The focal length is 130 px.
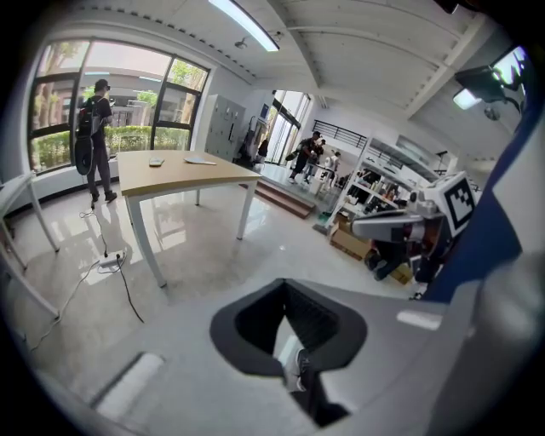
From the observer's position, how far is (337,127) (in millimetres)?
6540

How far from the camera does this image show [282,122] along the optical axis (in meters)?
5.193

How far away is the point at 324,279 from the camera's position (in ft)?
4.052

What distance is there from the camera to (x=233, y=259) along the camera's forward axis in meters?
1.120

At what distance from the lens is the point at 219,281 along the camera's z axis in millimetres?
883

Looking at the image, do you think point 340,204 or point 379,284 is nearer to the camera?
point 379,284

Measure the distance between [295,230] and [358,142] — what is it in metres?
7.827

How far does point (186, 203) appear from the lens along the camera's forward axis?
1.599 meters

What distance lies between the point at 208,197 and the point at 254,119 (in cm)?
281.4

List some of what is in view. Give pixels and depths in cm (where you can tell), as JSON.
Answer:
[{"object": "slippers", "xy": [155, 160]}, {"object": "table", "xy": [178, 174], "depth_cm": 57.7}]

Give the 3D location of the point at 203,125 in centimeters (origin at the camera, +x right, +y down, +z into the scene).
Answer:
(-160.1, -196.3, 221.7)

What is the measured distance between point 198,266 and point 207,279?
15.1 cm

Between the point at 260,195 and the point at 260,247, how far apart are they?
1.551 m

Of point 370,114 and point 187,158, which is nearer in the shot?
point 187,158

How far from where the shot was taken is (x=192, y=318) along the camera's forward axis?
0.585 meters

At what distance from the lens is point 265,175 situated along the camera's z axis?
11.546 feet

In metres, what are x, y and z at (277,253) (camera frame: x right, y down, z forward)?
(0.003, 0.415, 1.384)

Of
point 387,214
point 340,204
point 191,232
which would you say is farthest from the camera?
point 340,204
